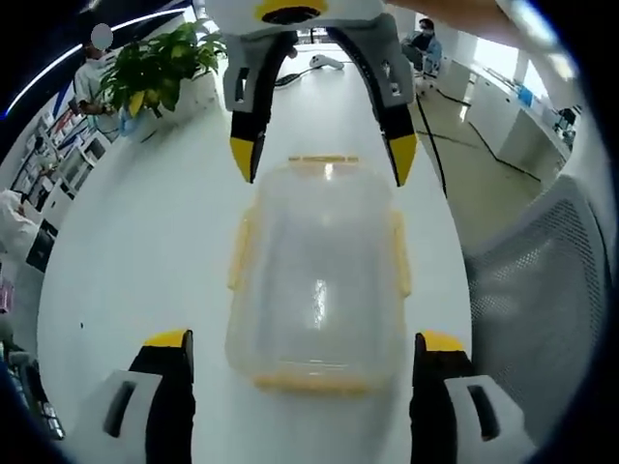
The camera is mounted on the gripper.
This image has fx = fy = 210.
From the lens, the point at <431, 240> is about 20.0 centimeters away.
From the point at <327, 387> to the point at <412, 288> it is 12.3 centimeters.
Seen from the camera, the point at <375, 321> lies at a depth of 16.8 centimeters.
